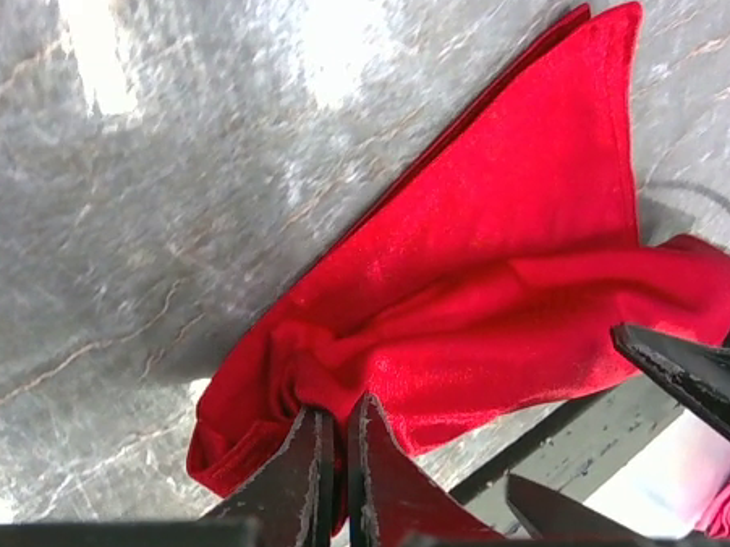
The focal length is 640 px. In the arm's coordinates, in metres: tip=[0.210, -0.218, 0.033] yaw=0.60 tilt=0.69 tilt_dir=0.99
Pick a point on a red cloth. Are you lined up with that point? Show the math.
Red cloth: at (468, 305)
Where the gripper would land, going straight down: (319, 385)
Gap right in the image ≈ 0.062 m
Gap up in the image ≈ -0.006 m, after correcting for the viewing angle (in raw pixels, the point is above the landing spot)
Image right, in the arm's axes = (cos(yaw), sin(yaw)) = (cos(0.60), sin(0.60)) = (0.825, 0.565)
Image up, in the arm's axes = (-sin(yaw), cos(yaw)) = (-0.565, 0.825)
Move = gap right × image right + gap up × image up = 0.062 × (0.825, 0.565) + (-0.006) × (-0.565, 0.825) = (0.055, 0.030) m
Goal = tip + move = (0.210, -0.218) + (0.055, 0.030) = (0.265, -0.188) m
Distance to move = √(0.055² + 0.030²) = 0.063 m
Lined up (within 0.02 m)? 0.063 ≥ 0.02, so no
